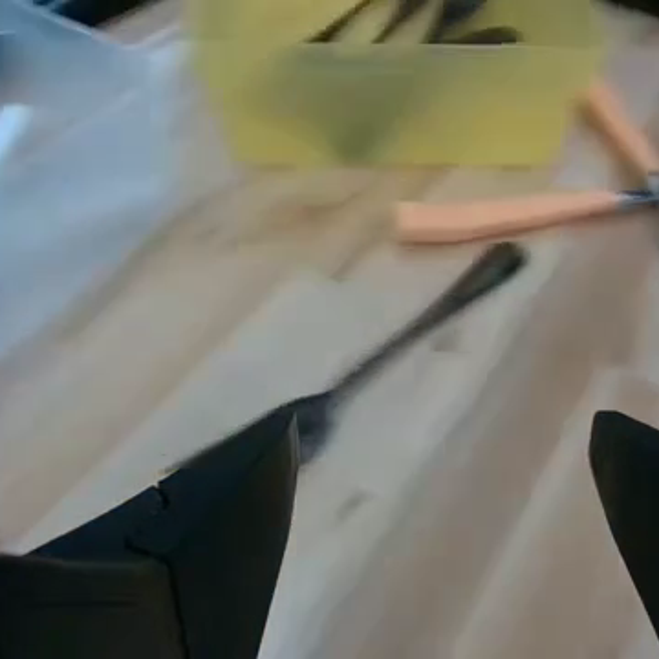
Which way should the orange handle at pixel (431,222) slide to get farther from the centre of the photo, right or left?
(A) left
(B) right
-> B
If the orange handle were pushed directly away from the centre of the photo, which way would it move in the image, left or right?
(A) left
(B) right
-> B
